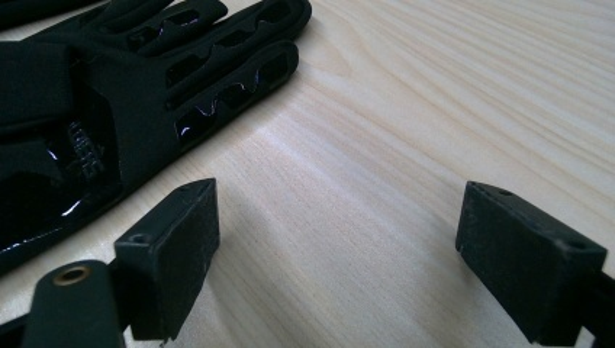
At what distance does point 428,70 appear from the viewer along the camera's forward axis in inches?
5.63

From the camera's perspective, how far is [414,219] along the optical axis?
0.11m

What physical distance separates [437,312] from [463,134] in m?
0.07

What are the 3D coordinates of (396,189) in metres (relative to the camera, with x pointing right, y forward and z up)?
(0.032, 0.113, -0.006)

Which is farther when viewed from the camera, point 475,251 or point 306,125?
point 306,125

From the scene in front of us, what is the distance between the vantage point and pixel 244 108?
0.13 metres

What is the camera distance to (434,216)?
10.8 centimetres

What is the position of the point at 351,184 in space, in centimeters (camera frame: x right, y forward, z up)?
(1.6, 11.4, -0.4)

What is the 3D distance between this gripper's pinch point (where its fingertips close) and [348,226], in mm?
14

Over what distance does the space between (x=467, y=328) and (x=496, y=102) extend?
9.2 cm

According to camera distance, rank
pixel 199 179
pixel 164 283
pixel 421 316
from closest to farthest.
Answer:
pixel 164 283
pixel 421 316
pixel 199 179

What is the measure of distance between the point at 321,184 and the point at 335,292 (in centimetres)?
3.7

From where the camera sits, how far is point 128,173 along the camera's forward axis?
0.11 metres

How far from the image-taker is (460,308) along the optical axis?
0.309 feet

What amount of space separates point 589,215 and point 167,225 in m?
0.13

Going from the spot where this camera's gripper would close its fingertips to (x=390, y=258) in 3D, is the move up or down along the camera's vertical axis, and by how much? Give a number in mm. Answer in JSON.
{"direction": "down", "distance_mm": 21}

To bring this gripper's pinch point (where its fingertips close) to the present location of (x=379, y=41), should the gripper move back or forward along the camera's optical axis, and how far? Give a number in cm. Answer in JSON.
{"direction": "forward", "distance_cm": 4.0}

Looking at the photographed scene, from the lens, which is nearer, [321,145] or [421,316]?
[421,316]

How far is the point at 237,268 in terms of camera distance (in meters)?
0.10

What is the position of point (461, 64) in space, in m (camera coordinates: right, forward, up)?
(0.071, 0.144, 0.050)

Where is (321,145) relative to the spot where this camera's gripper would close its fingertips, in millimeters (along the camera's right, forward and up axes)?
(-3, 11, 17)

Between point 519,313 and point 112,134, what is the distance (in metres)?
0.13

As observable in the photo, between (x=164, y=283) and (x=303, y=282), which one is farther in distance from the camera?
(x=303, y=282)

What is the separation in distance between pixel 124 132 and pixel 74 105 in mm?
20

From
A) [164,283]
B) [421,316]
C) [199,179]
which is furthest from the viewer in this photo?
[199,179]

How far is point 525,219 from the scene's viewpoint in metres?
0.07

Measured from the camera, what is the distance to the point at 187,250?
70 mm
